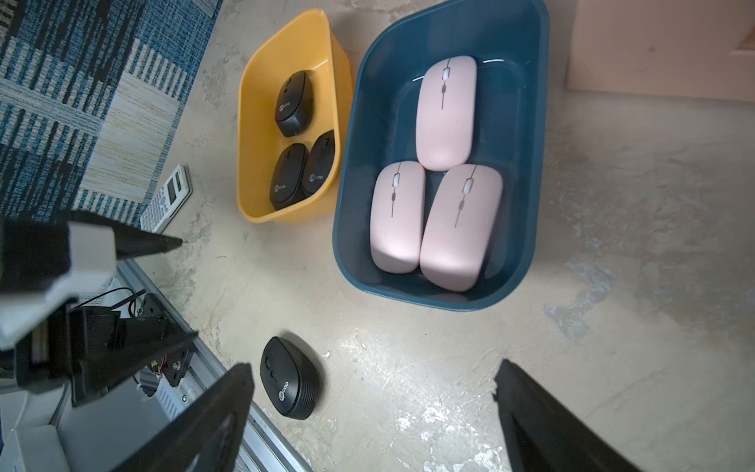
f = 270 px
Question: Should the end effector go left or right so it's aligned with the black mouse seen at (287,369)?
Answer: left

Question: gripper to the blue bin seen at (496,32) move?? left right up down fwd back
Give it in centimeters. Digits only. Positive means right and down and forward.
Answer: +11, -13, +22

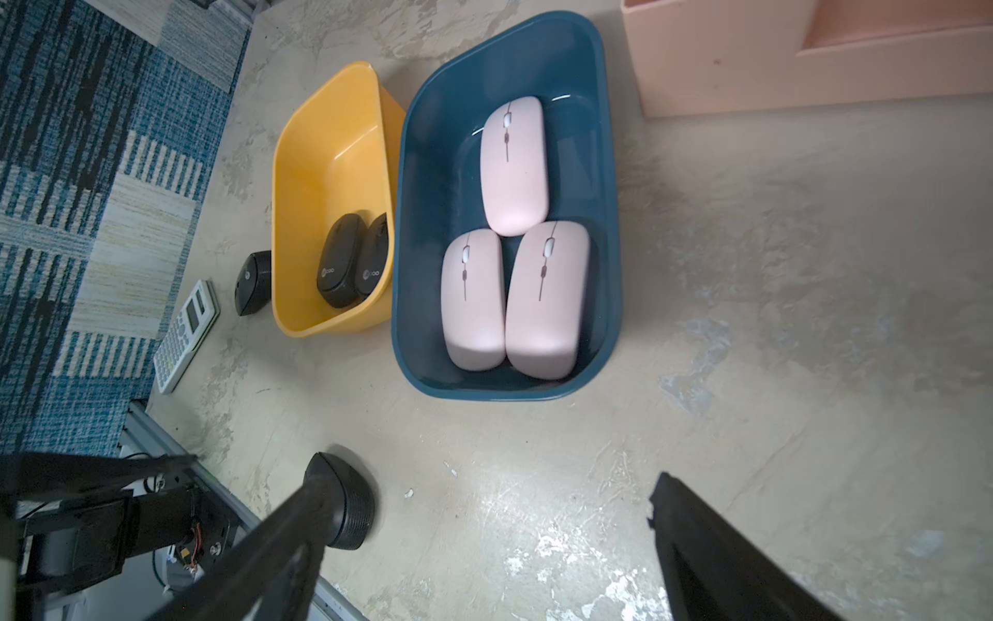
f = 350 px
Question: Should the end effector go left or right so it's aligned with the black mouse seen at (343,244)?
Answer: left

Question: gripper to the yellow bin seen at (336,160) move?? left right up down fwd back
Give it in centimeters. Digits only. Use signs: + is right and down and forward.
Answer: -20, -5, +40

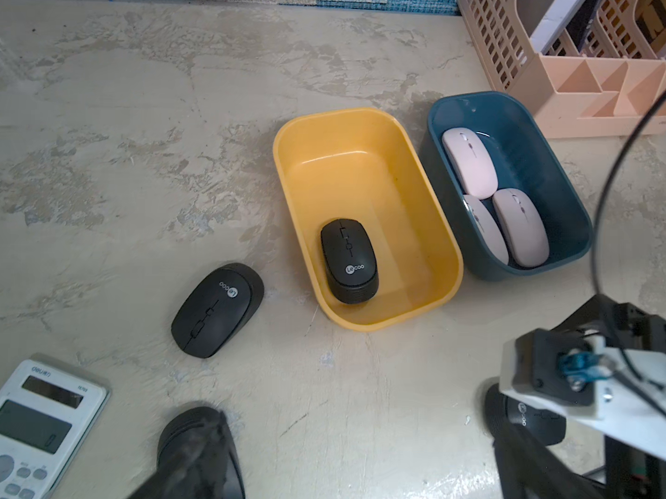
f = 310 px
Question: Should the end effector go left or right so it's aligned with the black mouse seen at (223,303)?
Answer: left

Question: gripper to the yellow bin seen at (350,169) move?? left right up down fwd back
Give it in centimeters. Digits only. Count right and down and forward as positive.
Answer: -3, +0, +36

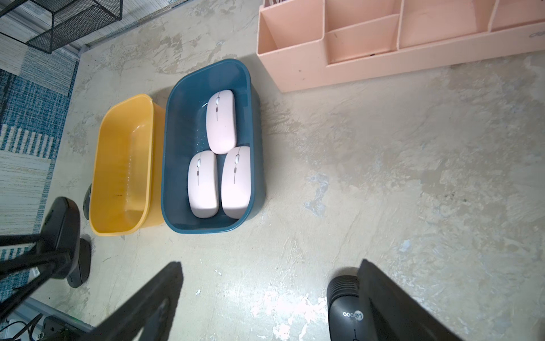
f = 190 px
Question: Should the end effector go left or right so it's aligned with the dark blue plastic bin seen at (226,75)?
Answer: left

